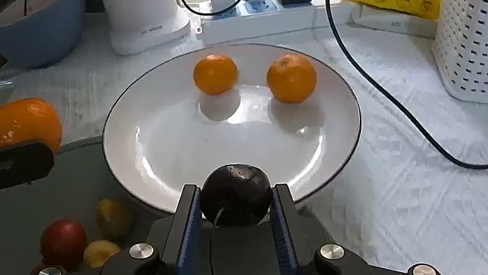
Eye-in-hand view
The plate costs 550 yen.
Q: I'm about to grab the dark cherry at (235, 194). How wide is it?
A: Approx. 1.1 inches.
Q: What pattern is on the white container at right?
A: It has rows of small holes.
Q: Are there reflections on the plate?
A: Yes, bright highlights show on the plate's shiny surface.
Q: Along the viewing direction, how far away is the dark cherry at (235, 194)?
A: Approx. 4.3 inches.
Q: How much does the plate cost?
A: The plate costs 550 yen.
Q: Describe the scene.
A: A black gripper holds a dark, round fruit at the near edge of a white plate with two orange fruits on it. More fruit sits at the lower left, and a black cable runs across the white-covered table on the right. Other items, including a white perforated container, stand toward the back.
